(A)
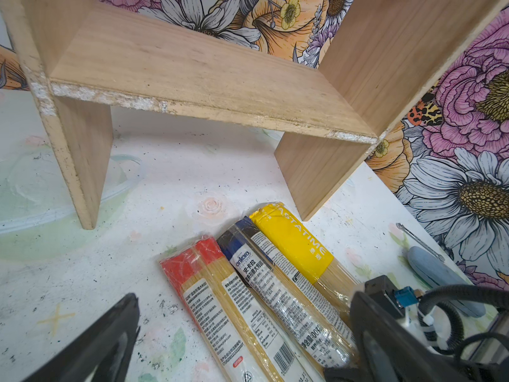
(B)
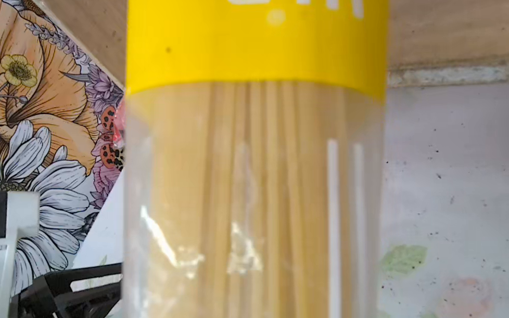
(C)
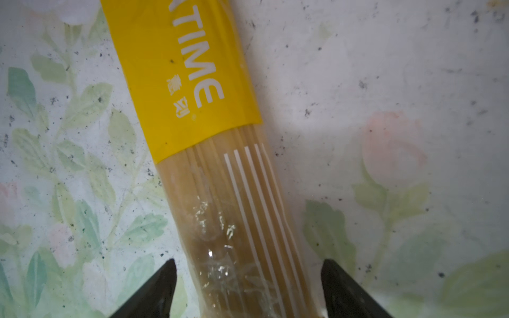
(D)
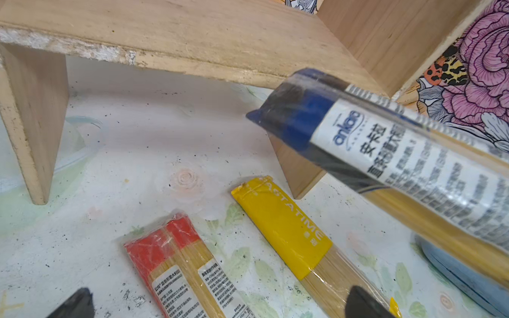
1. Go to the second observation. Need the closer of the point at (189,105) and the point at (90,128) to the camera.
The point at (189,105).
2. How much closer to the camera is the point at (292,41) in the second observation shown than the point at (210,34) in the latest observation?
17.9 cm.
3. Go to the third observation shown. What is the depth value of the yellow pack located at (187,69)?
Approx. 9.5 cm.
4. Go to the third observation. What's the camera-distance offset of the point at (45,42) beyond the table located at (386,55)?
Approx. 5.4 cm.
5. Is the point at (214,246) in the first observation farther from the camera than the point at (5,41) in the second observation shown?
No.
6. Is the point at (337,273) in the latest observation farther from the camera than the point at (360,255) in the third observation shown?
Yes.
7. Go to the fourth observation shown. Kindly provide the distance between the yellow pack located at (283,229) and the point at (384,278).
Approx. 19.6 cm.
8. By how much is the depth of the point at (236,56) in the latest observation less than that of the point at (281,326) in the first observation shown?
7.7 cm.
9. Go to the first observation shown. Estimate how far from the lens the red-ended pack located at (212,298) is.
Approx. 28.2 cm.
